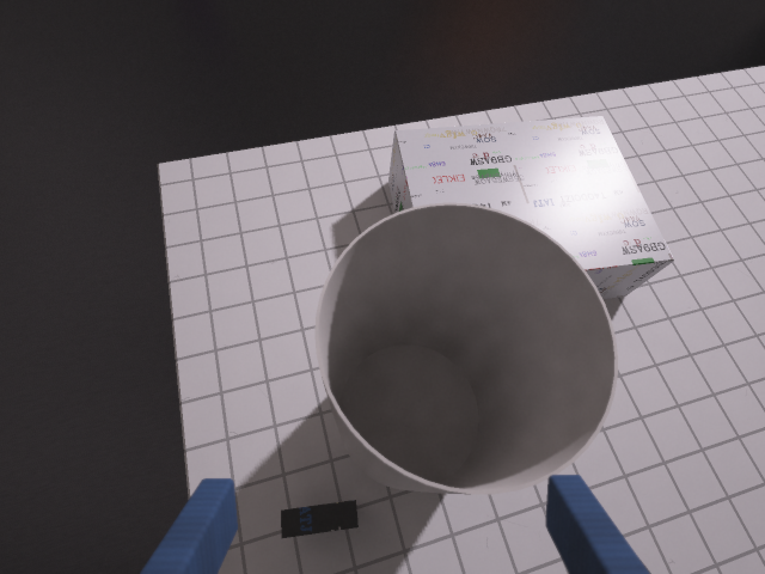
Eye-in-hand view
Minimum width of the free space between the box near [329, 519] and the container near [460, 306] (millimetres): 15
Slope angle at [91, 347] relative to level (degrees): 0
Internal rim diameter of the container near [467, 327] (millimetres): 106
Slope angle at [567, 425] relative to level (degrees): 89
